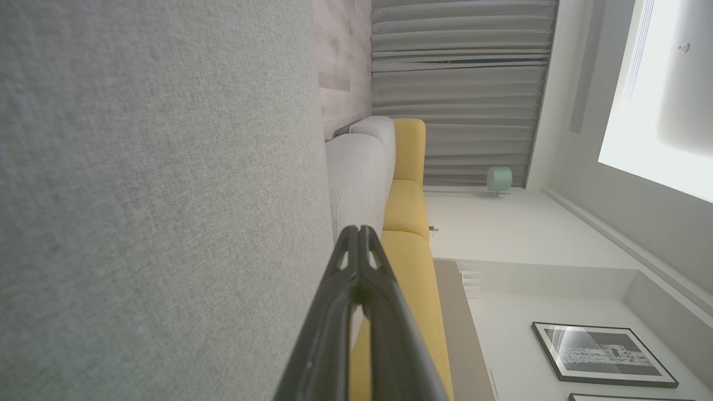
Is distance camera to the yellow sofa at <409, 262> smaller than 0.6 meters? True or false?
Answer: false
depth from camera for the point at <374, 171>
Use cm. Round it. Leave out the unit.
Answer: 111
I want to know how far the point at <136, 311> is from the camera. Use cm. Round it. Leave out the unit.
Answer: 12
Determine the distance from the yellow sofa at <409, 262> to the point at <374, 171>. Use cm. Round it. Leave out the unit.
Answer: 58
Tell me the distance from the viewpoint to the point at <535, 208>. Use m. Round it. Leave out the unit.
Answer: 2.96
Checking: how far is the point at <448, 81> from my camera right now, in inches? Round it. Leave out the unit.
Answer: 130
